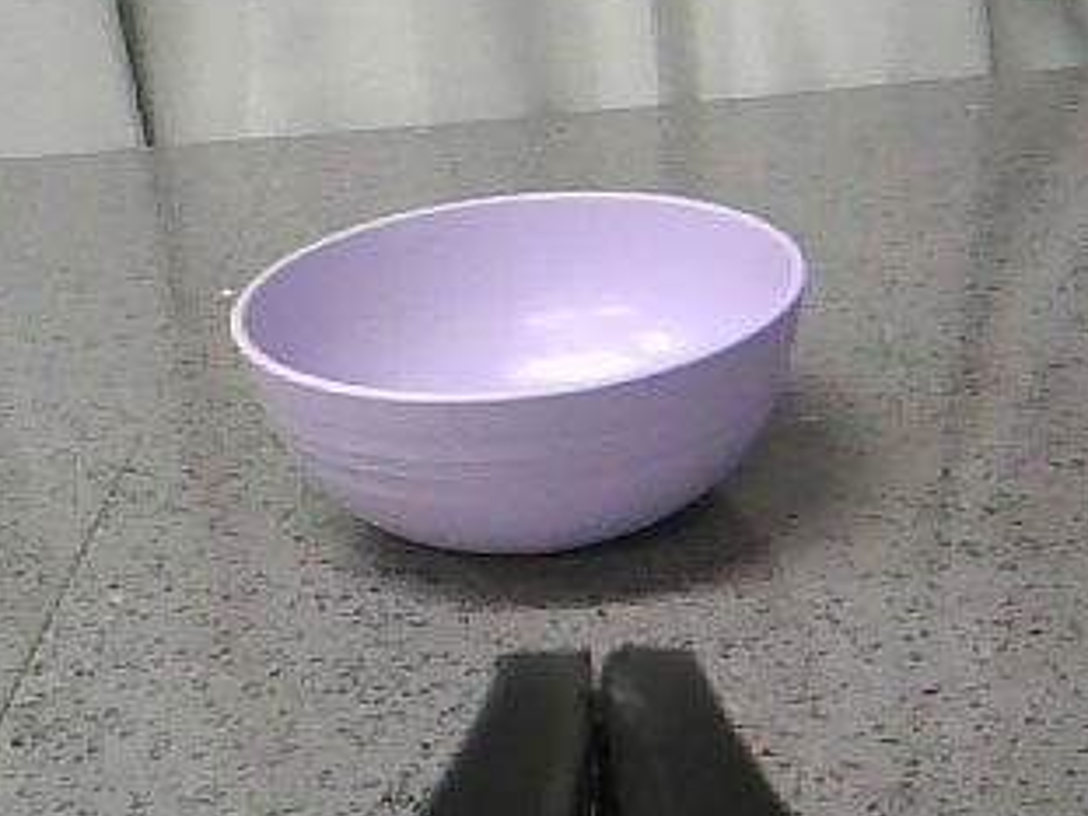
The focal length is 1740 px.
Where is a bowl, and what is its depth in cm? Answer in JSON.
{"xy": [519, 327], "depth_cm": 46.3}
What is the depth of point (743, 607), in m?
0.375
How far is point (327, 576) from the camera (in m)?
0.404
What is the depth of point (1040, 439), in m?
0.441
